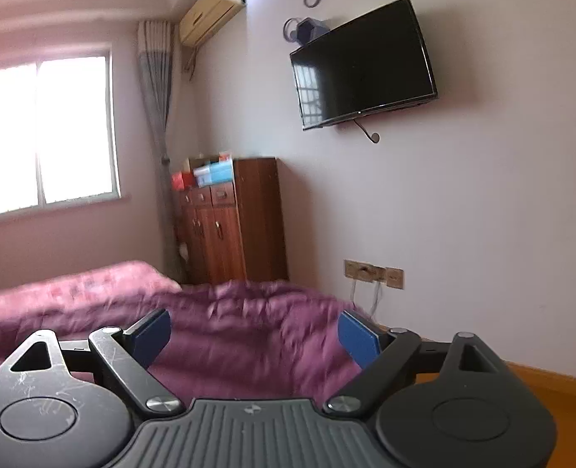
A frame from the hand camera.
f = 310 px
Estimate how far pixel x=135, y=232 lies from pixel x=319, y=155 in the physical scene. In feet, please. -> 5.0 feet.
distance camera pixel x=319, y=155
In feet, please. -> 4.5 feet.
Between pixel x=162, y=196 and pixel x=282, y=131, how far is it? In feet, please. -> 3.7 feet.
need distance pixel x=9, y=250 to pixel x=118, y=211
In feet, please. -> 3.0 feet.
